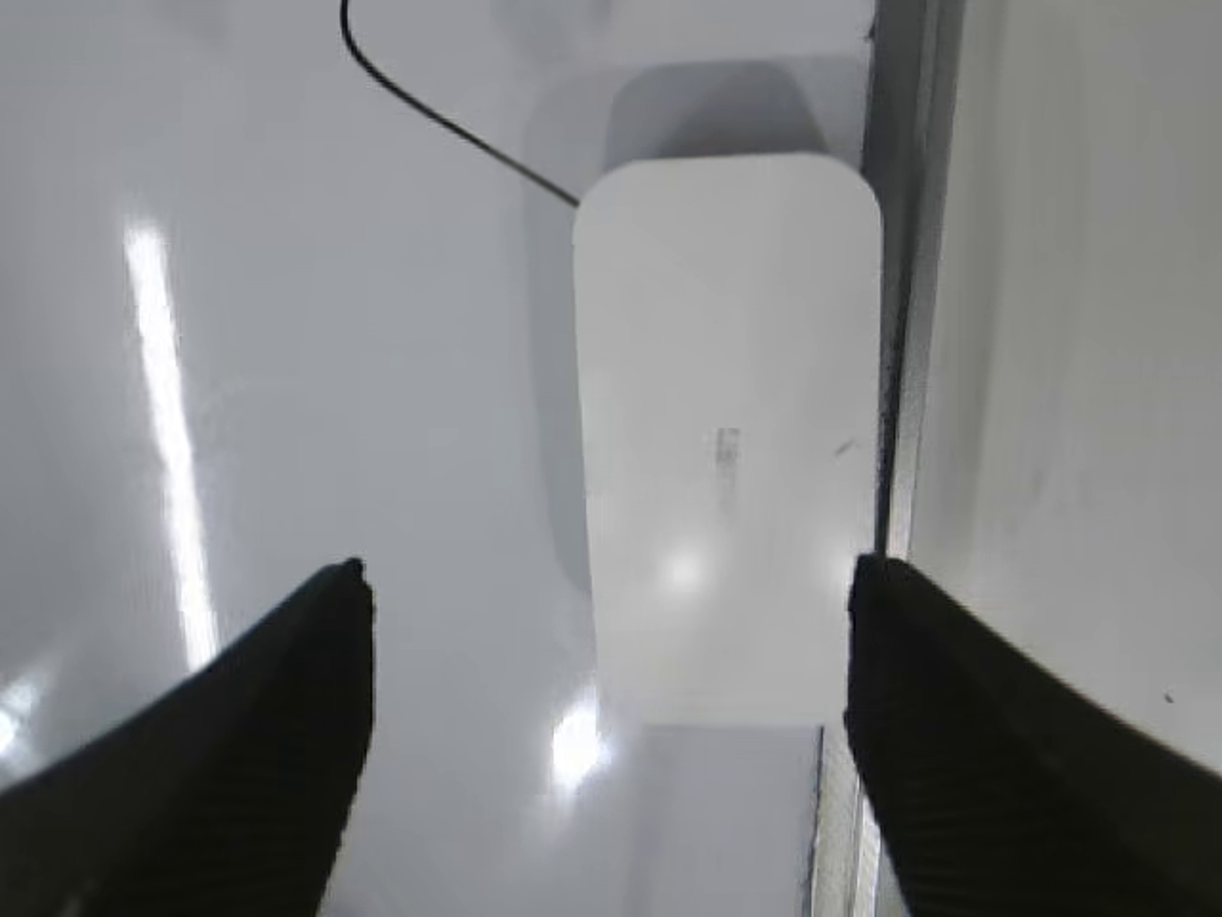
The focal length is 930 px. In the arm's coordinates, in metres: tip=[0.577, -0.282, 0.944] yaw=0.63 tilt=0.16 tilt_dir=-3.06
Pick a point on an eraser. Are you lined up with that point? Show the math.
Eraser: at (726, 430)
Going straight down, the gripper lands at: (652, 414)
Error right in the image ≈ 0.016 m
Error up in the image ≈ -0.002 m
Image right, in the arm's axes = (cos(yaw), sin(yaw)) = (cos(0.63), sin(0.63)) = (0.808, 0.589)
Image up, in the arm's axes = (-sin(yaw), cos(yaw)) = (-0.589, 0.808)
Move = error right · image right + error up · image up = 0.016 · (0.808, 0.589) + (-0.002) · (-0.589, 0.808) = (0.014, 0.008) m
Goal = tip + move = (0.577, -0.282) + (0.014, 0.008) = (0.591, -0.274) m
Length of the move = √(0.014² + 0.008²) = 0.016 m
Lined up (within 0.02 m)? 0.016 < 0.02, so yes
